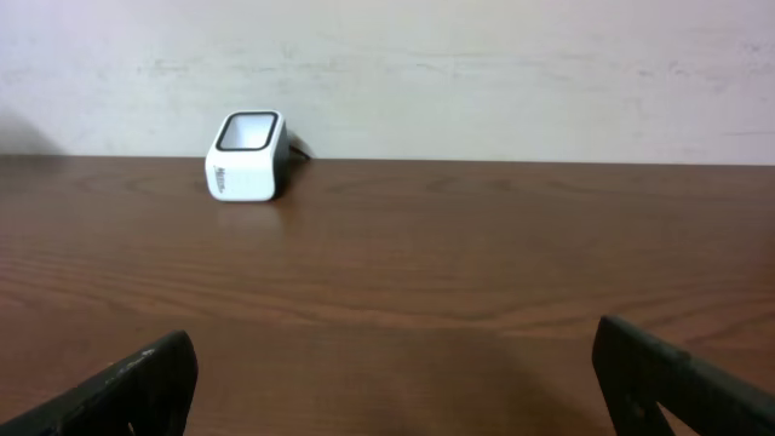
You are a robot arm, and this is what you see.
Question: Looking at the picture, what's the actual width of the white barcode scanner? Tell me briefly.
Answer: Probably around 4.1 in.

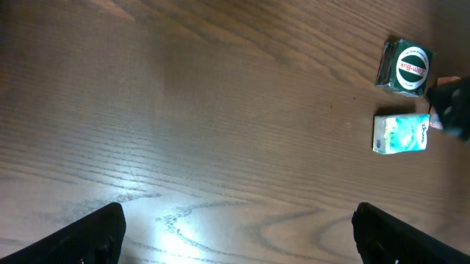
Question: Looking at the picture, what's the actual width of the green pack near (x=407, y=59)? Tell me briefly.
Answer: Probably around 2.6 in.

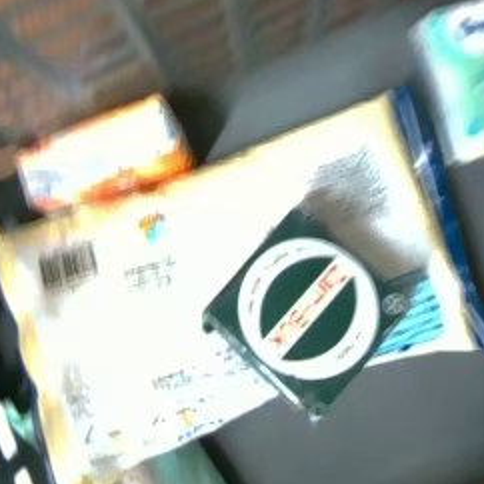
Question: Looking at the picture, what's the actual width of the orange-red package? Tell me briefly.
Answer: Probably around 1.4 in.

